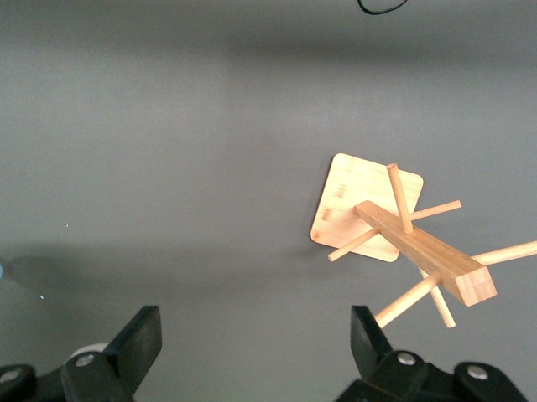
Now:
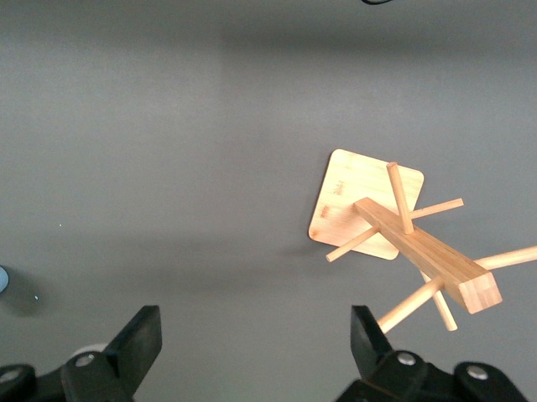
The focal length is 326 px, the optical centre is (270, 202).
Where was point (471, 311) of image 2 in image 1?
[467, 304]
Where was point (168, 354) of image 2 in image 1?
[171, 354]
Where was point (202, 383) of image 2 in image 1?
[204, 383]
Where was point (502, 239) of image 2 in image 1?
[499, 242]
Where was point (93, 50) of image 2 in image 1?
[103, 56]
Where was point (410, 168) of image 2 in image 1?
[410, 173]
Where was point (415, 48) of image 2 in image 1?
[414, 56]
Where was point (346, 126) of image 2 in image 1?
[347, 131]
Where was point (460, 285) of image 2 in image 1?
[457, 278]
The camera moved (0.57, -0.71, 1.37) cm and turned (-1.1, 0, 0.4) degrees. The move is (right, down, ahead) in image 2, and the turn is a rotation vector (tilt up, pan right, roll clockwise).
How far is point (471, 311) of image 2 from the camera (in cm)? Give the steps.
Same point in image 1: (467, 304)
Lens distortion: small
Without the rotation = (467, 304) rotated by (1.1, 0, -0.4) degrees = (467, 296)
Disparity in y = 296 − 311 = -15 px
Pixels from centre = 296 − 202 = 94 px
Depth = (focal length × move down − pixels from centre × move ahead) ÷ disparity = (326 × (-0.71) − 94 × 1.37) ÷ (-15) = (-231.46 − 128.78) ÷ (-15) = -360.24 ÷ (-15) = 24.0 cm
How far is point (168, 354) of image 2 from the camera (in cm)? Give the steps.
Same point in image 1: (171, 354)
Lens distortion: small
Without the rotation = (171, 354) rotated by (1.1, 0, -0.4) degrees = (173, 347)
Disparity in y = 347 − 354 = -7 px, too small to triangulate
Estimated depth ≈ 61.8 cm
